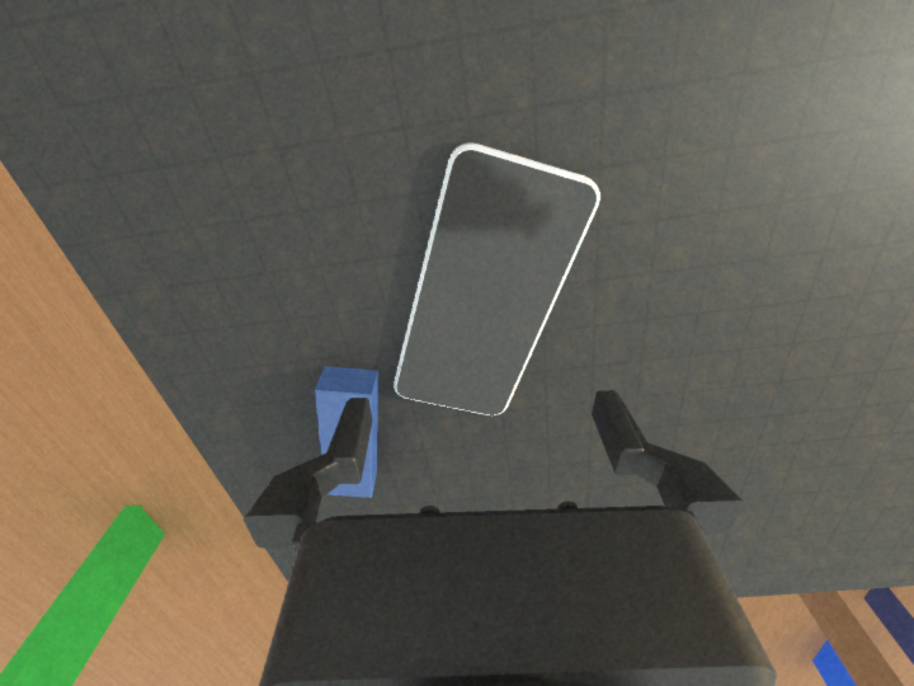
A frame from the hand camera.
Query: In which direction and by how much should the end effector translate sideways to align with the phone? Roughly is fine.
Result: 11 millimeters right
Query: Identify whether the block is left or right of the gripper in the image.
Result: Left
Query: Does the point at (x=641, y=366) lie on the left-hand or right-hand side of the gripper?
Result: Right
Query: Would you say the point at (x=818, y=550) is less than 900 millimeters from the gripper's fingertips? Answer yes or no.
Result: Yes
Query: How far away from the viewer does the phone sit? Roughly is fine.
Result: 234 millimeters
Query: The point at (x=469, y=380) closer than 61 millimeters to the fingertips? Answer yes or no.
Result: No
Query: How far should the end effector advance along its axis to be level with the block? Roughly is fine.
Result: 79 millimeters
